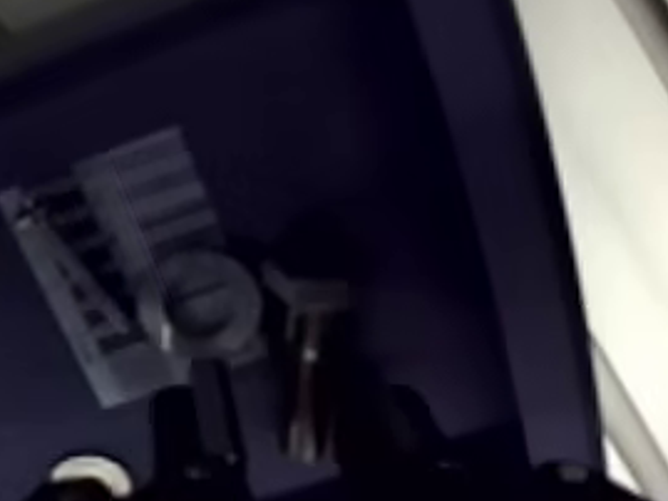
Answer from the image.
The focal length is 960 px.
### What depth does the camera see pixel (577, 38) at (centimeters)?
Approximately 17.4 cm.

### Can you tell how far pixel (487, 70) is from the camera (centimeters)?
It's about 14.4 cm away.

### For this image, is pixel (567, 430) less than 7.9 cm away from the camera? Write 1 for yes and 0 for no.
0

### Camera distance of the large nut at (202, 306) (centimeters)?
Approximately 17.8 cm.

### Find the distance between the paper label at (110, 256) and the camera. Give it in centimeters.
Approximately 17.2 cm.

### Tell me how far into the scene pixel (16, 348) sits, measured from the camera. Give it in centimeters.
That's 17.7 cm.

